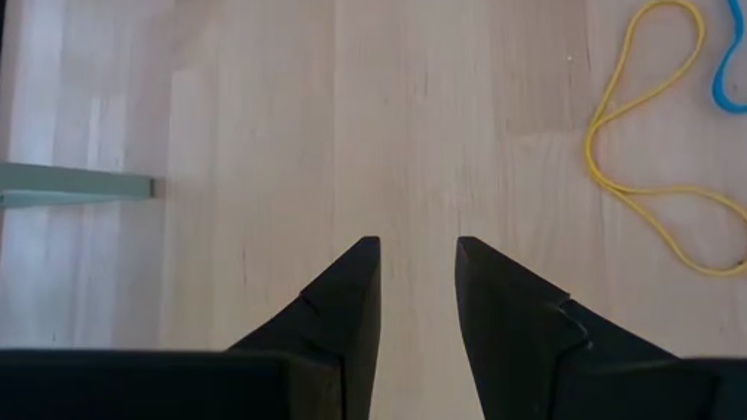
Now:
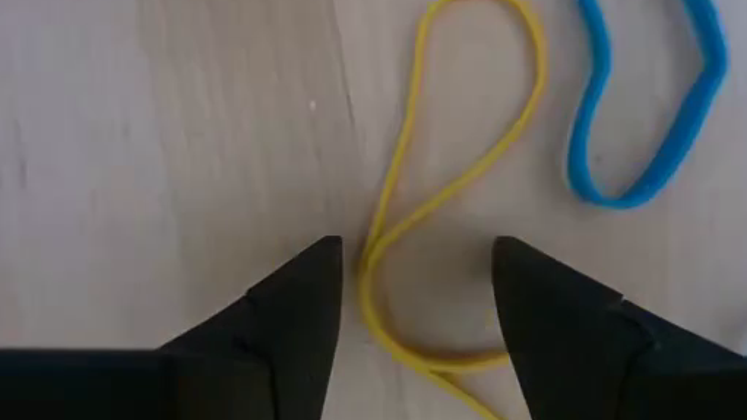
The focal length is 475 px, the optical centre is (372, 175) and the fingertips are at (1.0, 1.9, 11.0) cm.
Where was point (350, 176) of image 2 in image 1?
[585, 90]
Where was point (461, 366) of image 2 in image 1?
[637, 191]
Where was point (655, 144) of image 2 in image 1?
out of view
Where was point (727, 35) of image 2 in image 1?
out of view
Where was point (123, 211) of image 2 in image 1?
[467, 105]
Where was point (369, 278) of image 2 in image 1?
[590, 138]
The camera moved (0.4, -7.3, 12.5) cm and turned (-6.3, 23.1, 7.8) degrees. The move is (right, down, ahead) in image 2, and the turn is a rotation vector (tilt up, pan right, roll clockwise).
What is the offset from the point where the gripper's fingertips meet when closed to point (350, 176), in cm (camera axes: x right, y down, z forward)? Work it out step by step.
In image 1: (585, 90)
Lens distortion: small
Corrected for the turn = (585, 90) rotated by (6.3, -23.1, -7.8) degrees = (368, 30)
Parallax in y = 30 - 176 = -146 px
Pixels from centre = 30 - 175 = -145 px
Depth = (focal length · move down - pixels from centre · move ahead) / parallax = (475 · (-7.3) - (-145) · 12.5) / (-146) = (-3467.5 - (-1812.5)) / (-146) = -1655 / (-146) = 11.3 cm
Right of the camera = (x - centre x) · depth / focal length = (350 - 372) · 11.3 / 475 = -0.5 cm
Down from the camera = (y - centre y) · depth / focal length = (176 - 175) · 11.3 / 475 = 0.0 cm
Offset = (right, down, depth) - fingertips = (-0.5, 0.0, 11.3) - (1.0, 1.9, 11.0) = (-1.5, -1.9, 0.3) cm
Would the fingertips close on that exact spot? maybe
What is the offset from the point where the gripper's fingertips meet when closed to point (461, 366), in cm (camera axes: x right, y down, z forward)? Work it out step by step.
In image 1: (637, 191)
Lens distortion: small
Corrected for the turn = (637, 191) rotated by (6.3, -23.1, -7.8) degrees = (420, 120)
Parallax in y = 120 - 366 = -246 px
Pixels from centre = 120 - 175 = -55 px
Depth = (focal length · move down - pixels from centre · move ahead) / parallax = (475 · (-7.3) - (-55) · 12.5) / (-246) = (-3467.5 - (-687.5)) / (-246) = -2780 / (-246) = 11.3 cm
Right of the camera = (x - centre x) · depth / focal length = (461 - 372) · 11.3 / 475 = 2.1 cm
Down from the camera = (y - centre y) · depth / focal length = (366 - 175) · 11.3 / 475 = 4.5 cm
Offset = (right, down, depth) - fingertips = (2.1, 4.5, 11.3) - (1.0, 1.9, 11.0) = (1.1, 2.6, 0.3) cm
Would the fingertips close on that exact spot? no
